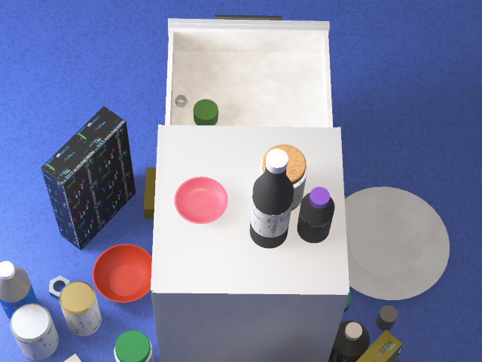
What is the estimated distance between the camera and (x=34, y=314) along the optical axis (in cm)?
185.9

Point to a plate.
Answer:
(394, 243)

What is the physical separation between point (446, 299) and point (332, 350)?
28.1cm

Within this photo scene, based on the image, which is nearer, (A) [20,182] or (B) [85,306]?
(B) [85,306]

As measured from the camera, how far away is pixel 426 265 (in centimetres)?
203.6

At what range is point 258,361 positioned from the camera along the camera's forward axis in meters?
1.845

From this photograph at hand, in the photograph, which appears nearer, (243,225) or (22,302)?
(243,225)

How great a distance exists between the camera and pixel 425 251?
2055mm

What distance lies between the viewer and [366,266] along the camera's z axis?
80.25 inches

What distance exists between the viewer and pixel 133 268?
2.023 m

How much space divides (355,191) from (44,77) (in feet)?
2.366

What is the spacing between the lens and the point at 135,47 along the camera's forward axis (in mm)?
2283

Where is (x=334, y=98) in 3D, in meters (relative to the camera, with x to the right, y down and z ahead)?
(0.203, -0.180, 2.232)

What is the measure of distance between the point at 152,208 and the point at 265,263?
0.506 meters

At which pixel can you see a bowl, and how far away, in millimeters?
[201, 200], 1636 millimeters

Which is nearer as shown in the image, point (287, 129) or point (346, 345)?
point (287, 129)

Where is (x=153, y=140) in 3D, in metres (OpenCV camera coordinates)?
(-0.186, -0.085, 2.169)

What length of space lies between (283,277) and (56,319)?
0.586m

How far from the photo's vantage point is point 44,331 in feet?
6.052
